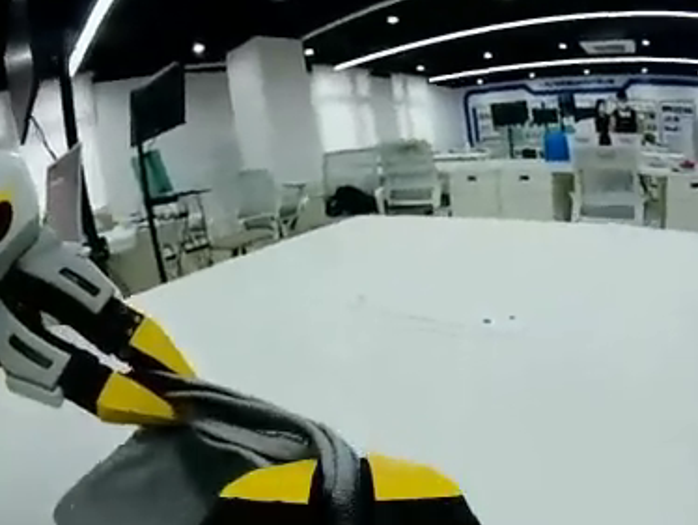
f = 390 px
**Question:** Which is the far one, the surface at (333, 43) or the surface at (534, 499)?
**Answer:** The surface at (333, 43)

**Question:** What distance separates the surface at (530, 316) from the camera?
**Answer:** 44.7 cm

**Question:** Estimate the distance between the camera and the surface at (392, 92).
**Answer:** 593.0 cm

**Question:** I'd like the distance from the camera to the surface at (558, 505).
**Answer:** 18.8 cm

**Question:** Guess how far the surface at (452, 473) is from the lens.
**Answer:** 24.0 cm

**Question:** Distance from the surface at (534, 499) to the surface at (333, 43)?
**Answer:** 619.9 cm

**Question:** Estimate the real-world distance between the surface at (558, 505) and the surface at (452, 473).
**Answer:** 8.0 cm

